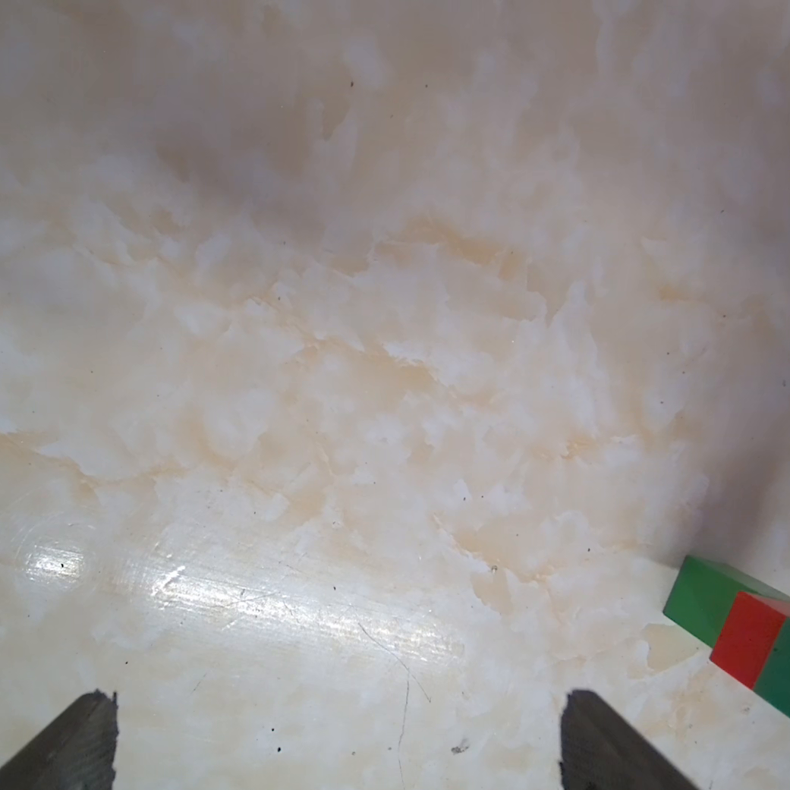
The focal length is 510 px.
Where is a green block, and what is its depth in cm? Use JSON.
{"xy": [708, 586], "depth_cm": 23.9}
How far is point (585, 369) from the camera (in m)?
0.219
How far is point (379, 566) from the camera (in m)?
0.217
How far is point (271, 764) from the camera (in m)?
0.227
